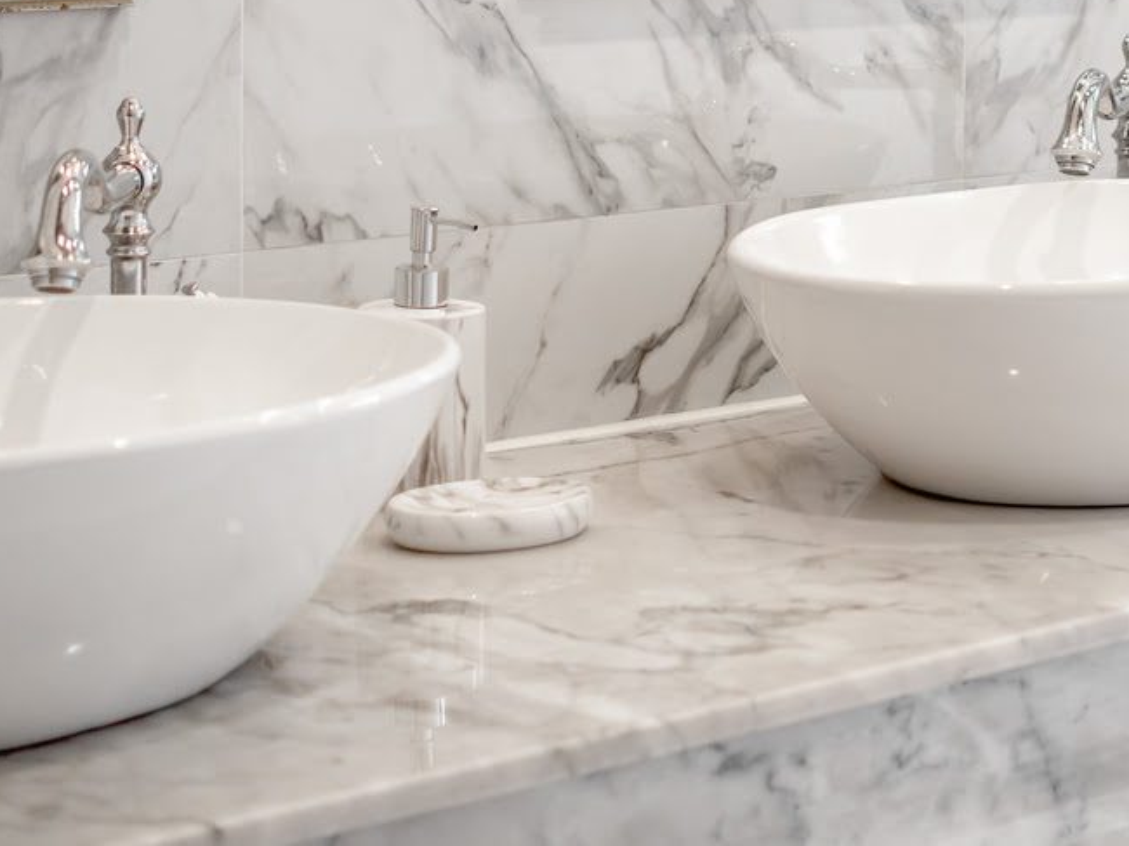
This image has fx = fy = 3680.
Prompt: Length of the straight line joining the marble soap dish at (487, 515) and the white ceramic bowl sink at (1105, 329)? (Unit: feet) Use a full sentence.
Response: The white ceramic bowl sink at (1105, 329) lies at a distance from the marble soap dish at (487, 515) of about 1.2 feet.

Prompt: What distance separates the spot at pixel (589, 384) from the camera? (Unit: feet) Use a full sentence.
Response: From the viewpoint of this photo, the spot at pixel (589, 384) is 7.8 feet away.

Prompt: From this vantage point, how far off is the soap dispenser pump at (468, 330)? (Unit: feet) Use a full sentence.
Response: Relative to the camera, the soap dispenser pump at (468, 330) sits at a depth of 7.1 feet.

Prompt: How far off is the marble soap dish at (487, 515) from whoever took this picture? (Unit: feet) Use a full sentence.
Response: The camera sees the marble soap dish at (487, 515) at a depth of 6.8 feet.

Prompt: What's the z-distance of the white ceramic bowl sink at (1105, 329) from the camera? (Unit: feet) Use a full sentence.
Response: The white ceramic bowl sink at (1105, 329) is at a depth of 6.7 feet.

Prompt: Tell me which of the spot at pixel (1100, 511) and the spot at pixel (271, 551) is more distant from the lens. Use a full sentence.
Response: Between the spot at pixel (271, 551) and the spot at pixel (1100, 511), the one that lies farther from the camera is the spot at pixel (1100, 511).

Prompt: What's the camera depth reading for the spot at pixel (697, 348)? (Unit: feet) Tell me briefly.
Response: The depth of the spot at pixel (697, 348) is 7.9 feet.

